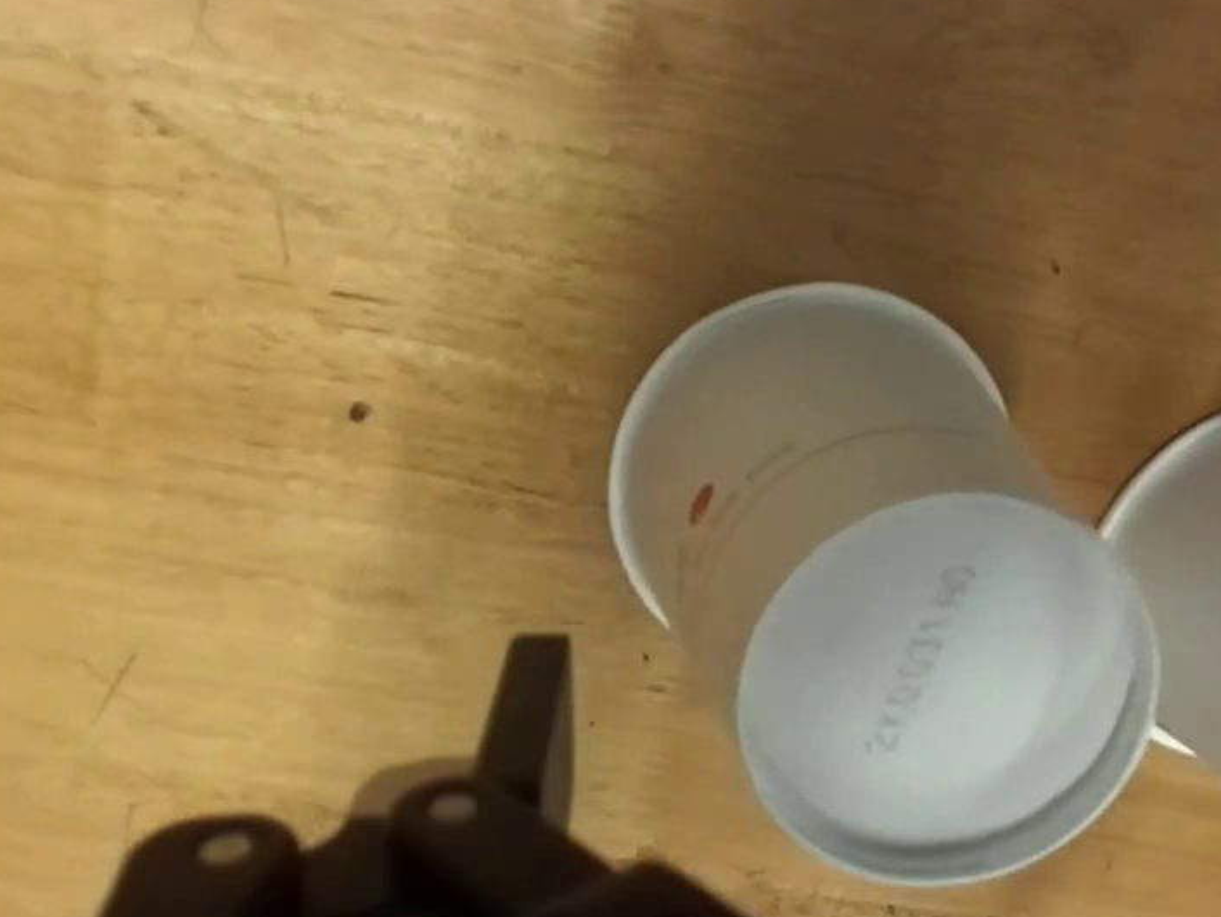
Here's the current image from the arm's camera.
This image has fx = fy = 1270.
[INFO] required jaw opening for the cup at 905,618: 5.8 cm
